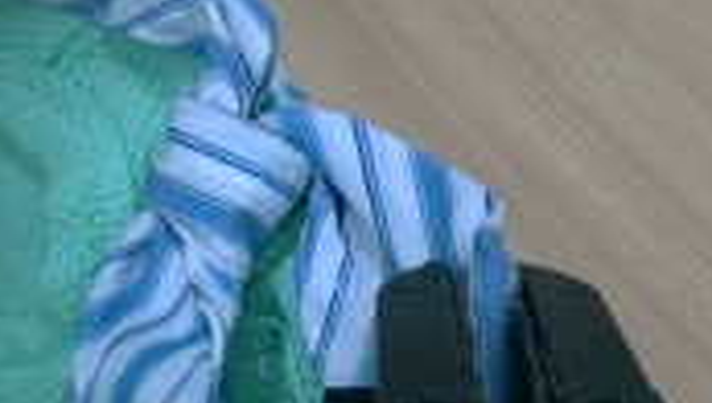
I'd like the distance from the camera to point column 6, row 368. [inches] 5.1
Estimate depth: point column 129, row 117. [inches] 4.6
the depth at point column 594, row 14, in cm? 23.8
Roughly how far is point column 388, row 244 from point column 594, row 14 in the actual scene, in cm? 16.5
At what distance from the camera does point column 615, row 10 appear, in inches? 9.4
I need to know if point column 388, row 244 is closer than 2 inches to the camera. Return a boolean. False
